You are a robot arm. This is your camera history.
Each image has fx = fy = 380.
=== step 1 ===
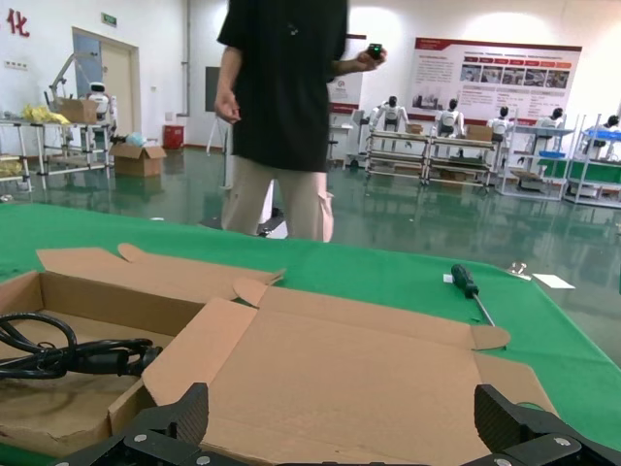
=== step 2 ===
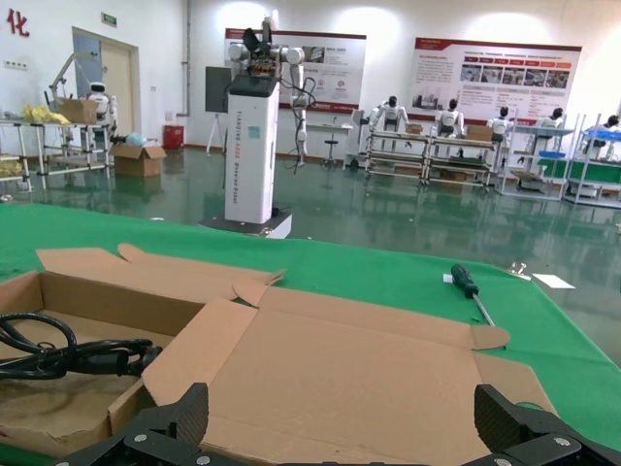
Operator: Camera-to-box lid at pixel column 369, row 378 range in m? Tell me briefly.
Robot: Estimated at 0.34 m.
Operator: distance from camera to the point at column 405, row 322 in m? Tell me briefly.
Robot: Somewhere near 0.43 m.
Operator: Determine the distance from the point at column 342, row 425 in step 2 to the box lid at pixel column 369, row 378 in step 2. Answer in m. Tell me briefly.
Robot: roughly 0.06 m
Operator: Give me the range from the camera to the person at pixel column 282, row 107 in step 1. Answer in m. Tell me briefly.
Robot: 1.29 m.
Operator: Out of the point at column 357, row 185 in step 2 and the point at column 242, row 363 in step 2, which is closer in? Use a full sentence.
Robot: The point at column 242, row 363 in step 2 is the nearer one.
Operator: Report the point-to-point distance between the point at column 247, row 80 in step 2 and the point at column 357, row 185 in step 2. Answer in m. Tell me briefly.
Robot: Somewhere around 3.03 m.
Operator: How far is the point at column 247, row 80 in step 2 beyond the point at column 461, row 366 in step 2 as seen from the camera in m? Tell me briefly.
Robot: Approximately 2.11 m.
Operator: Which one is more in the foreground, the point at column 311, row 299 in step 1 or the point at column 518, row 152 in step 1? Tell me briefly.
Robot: Closer: the point at column 311, row 299 in step 1
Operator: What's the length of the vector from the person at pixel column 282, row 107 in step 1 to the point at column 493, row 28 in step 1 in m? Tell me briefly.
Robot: It comes to 6.09 m.
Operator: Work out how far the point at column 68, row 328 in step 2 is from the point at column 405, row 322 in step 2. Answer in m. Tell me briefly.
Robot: Estimated: 0.34 m.
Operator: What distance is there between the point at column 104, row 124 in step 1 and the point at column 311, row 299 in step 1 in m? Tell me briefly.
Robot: ~5.53 m
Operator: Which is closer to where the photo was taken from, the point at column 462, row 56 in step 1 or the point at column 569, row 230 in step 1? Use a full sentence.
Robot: The point at column 569, row 230 in step 1 is closer to the camera.
